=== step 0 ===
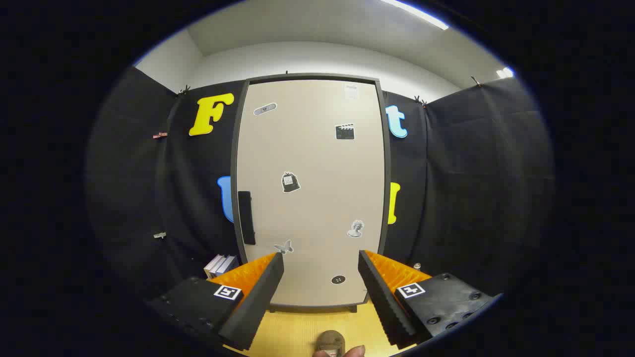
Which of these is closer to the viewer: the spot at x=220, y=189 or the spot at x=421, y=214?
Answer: The spot at x=220, y=189.
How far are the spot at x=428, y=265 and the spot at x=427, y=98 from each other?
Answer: 1.595 m.
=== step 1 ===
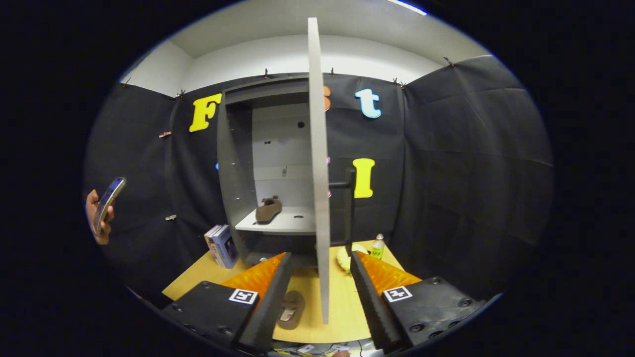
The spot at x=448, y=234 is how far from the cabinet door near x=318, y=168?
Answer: 0.994 m.
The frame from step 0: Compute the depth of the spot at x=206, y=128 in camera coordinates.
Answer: 0.752 m.
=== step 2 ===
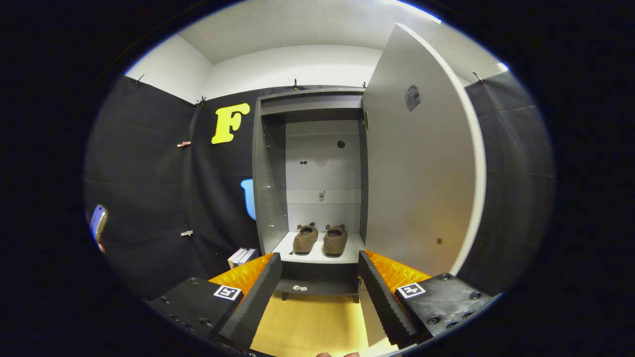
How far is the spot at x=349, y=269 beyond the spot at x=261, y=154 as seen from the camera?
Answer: 0.161 m.
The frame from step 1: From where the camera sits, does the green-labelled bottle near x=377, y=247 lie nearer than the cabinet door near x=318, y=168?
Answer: No.
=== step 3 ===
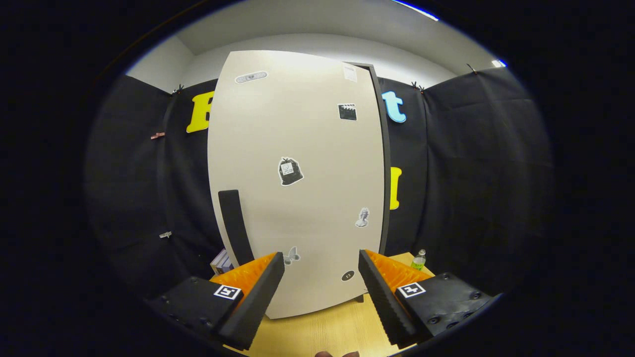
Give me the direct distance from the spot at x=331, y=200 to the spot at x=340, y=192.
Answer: 0.025 m.
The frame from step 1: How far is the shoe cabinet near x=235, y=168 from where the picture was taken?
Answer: 0.597 m.
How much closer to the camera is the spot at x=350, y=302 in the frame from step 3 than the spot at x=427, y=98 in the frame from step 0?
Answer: 0.566 m.
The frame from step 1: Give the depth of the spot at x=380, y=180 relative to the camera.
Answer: 1.118 m.
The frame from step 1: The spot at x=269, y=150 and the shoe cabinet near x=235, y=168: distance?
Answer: 0.226 m.
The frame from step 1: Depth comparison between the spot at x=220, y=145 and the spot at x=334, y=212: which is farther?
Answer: The spot at x=334, y=212.
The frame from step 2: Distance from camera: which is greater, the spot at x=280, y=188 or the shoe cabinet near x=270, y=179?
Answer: The spot at x=280, y=188.
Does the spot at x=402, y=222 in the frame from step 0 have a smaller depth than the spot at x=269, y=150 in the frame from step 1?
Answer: No.
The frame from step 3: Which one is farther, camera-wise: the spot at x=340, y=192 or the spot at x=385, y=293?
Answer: The spot at x=340, y=192.
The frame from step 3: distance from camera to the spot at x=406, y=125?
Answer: 0.929 m.
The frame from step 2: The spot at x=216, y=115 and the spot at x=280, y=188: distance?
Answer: 0.836 m.
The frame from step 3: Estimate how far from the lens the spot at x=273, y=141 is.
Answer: 0.249 m.
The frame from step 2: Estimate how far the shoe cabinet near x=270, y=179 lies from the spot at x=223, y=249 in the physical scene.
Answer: 0.736 m.
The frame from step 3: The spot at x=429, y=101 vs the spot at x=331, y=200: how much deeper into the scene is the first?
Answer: 0.584 m.
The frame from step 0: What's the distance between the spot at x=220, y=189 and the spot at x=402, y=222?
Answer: 1.097 m.
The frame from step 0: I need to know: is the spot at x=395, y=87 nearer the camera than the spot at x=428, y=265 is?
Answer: No.
